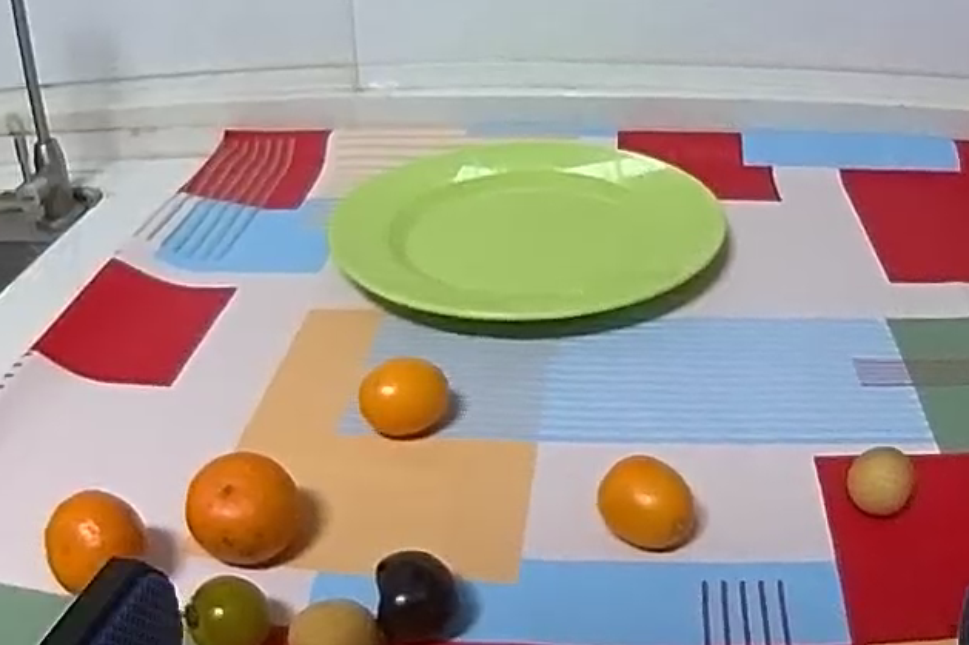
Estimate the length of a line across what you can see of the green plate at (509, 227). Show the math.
Physical span ≈ 21.6 cm
Opposite edges: (330, 239), (724, 222)
Span in the image = √((724 - 330)² + (239 - 222)²) = 394 px
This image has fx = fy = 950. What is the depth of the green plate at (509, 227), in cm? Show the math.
Depth = focal length · physical span / span in the image = 950 · 21.6 / 394 = 52.1 cm
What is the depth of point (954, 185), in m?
0.596
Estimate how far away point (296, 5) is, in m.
0.640
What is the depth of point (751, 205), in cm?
58.3
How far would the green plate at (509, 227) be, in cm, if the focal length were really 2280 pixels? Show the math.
Depth = focal length · physical span / span in the image = 2280 · 21.6 / 394 = 125.0 cm
